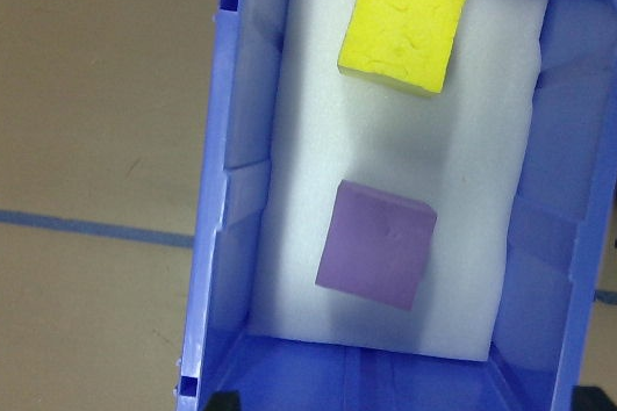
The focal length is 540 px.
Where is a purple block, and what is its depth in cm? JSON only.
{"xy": [375, 251], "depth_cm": 31.3}
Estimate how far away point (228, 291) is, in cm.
30.9
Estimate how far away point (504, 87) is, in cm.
36.1
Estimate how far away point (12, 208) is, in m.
0.405
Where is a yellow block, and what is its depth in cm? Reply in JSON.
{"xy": [399, 38], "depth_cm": 29.9}
